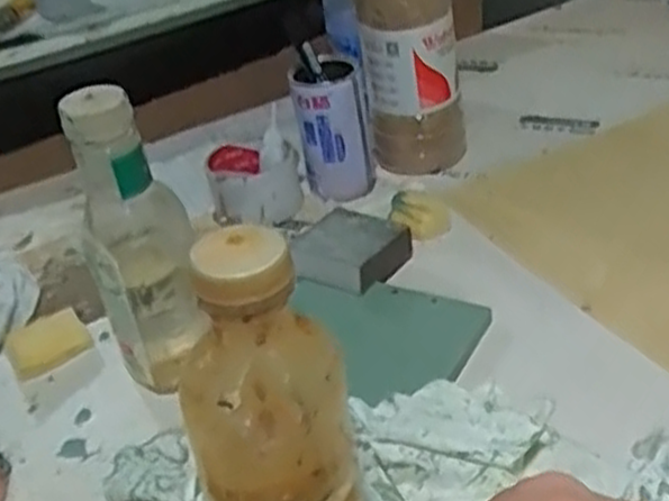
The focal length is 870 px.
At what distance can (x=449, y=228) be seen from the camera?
2.270ft

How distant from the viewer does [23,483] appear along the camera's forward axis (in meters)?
0.543

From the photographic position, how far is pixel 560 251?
2.117 ft

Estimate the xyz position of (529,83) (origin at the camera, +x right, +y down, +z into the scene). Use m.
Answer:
(0.219, -0.188, 0.970)

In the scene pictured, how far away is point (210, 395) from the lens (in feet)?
1.158

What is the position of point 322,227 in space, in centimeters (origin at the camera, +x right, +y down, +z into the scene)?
(-0.9, -1.8, 67.5)

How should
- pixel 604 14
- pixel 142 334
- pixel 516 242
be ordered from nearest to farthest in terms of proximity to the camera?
pixel 142 334
pixel 516 242
pixel 604 14

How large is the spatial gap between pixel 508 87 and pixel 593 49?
12.8 cm

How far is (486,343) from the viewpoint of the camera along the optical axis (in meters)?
0.582

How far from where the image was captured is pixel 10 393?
24.11 inches

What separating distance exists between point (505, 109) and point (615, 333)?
0.404 m

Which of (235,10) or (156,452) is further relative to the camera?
(235,10)

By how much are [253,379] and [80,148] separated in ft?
0.734

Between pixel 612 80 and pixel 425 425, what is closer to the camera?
pixel 425 425

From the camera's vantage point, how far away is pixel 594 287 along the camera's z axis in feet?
2.022

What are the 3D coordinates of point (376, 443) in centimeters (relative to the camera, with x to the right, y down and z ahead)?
(2.2, 10.2, 46.0)

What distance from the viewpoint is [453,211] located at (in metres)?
0.700

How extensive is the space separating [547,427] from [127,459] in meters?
0.252

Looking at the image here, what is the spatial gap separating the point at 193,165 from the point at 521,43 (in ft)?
1.404

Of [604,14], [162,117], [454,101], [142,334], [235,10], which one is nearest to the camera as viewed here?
[142,334]

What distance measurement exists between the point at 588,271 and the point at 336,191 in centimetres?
26.4

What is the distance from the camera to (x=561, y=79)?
959mm

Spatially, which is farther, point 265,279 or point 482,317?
point 482,317
